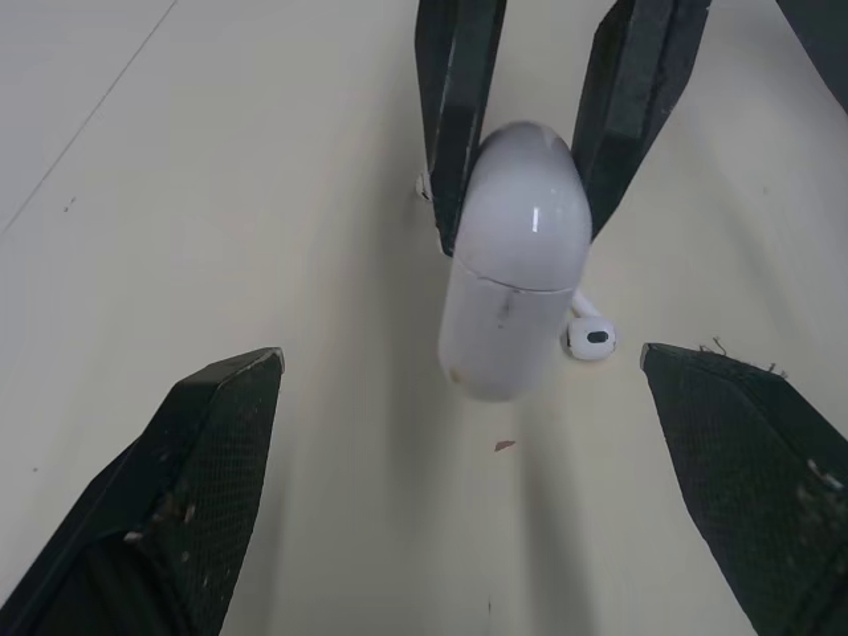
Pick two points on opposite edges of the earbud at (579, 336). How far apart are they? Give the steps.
Actual span: about 1.7 cm
Endpoints: (567, 349), (601, 315)
Span in pixels = sqrt((601 - 567)^2 + (349 - 315)^2) = 48 px
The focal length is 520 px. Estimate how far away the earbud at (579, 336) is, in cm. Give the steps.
Distance = focal length * actual span / span in pixels = 520 * 1.7 / 48 = 18.4 cm
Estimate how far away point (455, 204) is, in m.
0.086
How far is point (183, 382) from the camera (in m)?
0.074
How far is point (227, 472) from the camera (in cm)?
7.2
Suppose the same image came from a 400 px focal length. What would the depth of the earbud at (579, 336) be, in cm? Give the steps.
Distance = focal length * actual span / span in pixels = 400 * 1.7 / 48 = 14.2 cm
